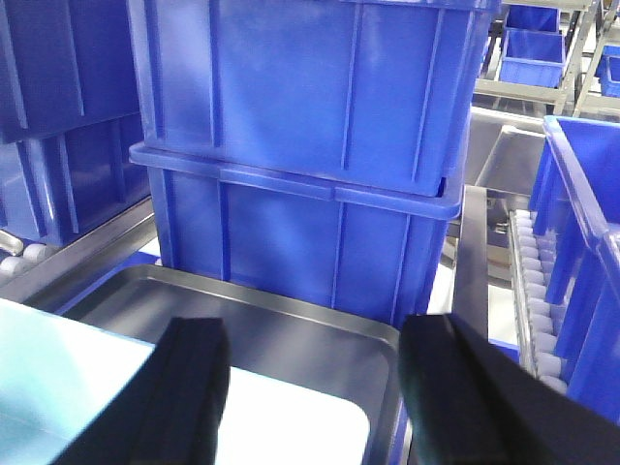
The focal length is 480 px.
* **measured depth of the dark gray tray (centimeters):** 46.6
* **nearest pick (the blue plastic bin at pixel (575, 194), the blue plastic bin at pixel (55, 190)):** blue plastic bin at pixel (575, 194)
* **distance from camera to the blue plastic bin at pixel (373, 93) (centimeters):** 40.6
